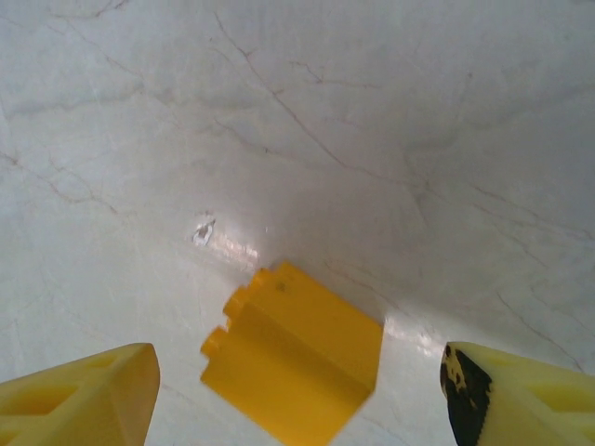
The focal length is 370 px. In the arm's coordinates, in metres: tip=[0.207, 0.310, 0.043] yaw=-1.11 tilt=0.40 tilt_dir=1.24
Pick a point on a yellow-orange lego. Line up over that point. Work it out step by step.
Yellow-orange lego: pixel (294, 358)
Spot straight below the gripper: (299, 361)
Gap right in the picture ≈ -0.001 m
Gap up in the picture ≈ 0.003 m
Picture right, in the arm's axes = (cos(yaw), sin(yaw)) = (cos(-1.11), sin(-1.11)) = (0.445, -0.896)
Picture up, in the arm's axes = (-sin(yaw), cos(yaw)) = (0.896, 0.445)
Move = gap right × picture right + gap up × picture up = -0.001 × (0.445, -0.896) + 0.003 × (0.896, 0.445) = (0.002, 0.002) m
Target = tip + move = (0.207, 0.310) + (0.002, 0.002) = (0.209, 0.312) m
Length of the move = √(0.002² + 0.002²) = 0.003 m
Lined up already (within 0.02 m)? 0.003 < 0.02, so yes
